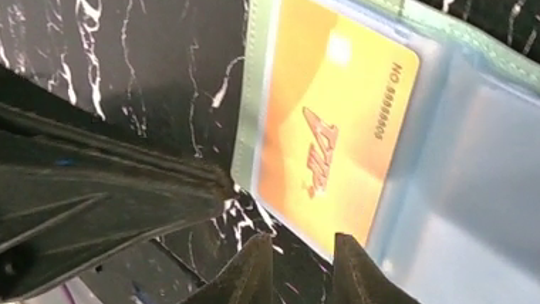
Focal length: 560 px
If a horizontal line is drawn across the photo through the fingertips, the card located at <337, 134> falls above it.
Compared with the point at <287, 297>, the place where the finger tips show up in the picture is higher.
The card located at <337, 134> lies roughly 4.6cm from the fingertips.
